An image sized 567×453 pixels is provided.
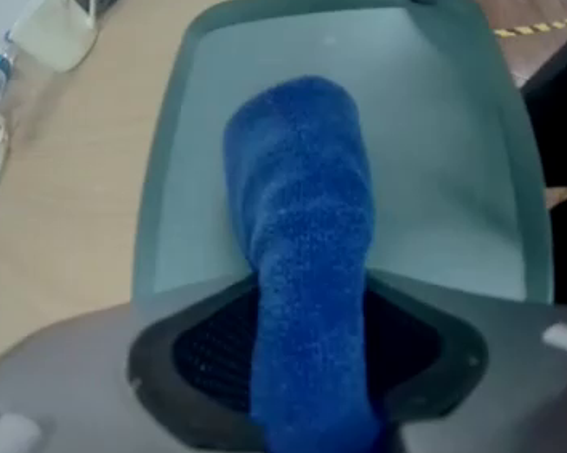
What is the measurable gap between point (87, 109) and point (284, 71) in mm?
206

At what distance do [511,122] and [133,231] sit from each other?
261 millimetres

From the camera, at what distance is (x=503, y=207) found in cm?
10.9

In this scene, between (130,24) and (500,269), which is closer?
(500,269)

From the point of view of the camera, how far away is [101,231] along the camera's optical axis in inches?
6.56

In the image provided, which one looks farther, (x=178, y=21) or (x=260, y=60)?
(x=178, y=21)

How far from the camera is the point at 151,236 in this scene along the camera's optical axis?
0.487 ft

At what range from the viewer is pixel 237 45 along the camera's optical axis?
0.477ft

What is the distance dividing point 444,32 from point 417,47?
2.9 cm

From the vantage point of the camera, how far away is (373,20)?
12.4cm

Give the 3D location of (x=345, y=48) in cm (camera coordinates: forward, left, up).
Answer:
(12.8, -4.3, 11.8)

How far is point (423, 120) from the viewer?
0.119 m

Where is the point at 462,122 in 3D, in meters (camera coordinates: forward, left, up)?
(0.113, -0.108, 0.056)

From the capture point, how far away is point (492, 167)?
0.110 m

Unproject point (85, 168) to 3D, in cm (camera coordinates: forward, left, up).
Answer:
(17.6, 17.6, 4.0)

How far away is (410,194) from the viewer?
0.121m

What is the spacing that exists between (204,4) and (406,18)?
189mm

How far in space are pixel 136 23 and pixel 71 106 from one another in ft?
0.393

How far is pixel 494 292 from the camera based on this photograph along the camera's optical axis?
0.111 m

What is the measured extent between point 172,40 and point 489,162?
26.9 cm

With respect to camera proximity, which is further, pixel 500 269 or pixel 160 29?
pixel 160 29
